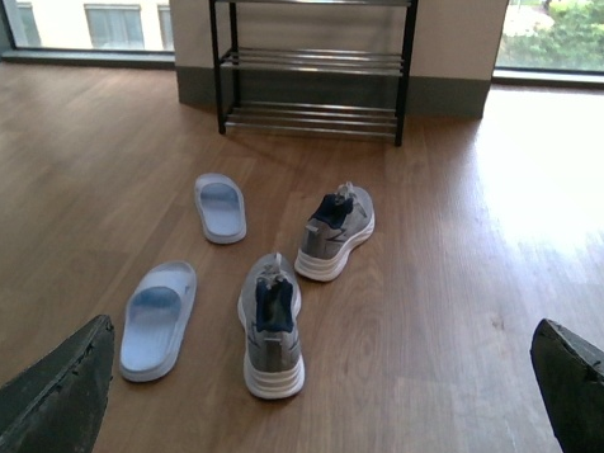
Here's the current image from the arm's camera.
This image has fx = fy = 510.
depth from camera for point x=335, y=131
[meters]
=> 1.465
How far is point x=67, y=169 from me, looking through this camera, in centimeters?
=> 126.4
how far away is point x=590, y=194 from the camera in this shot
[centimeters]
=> 119.3
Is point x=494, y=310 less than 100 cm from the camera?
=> Yes.
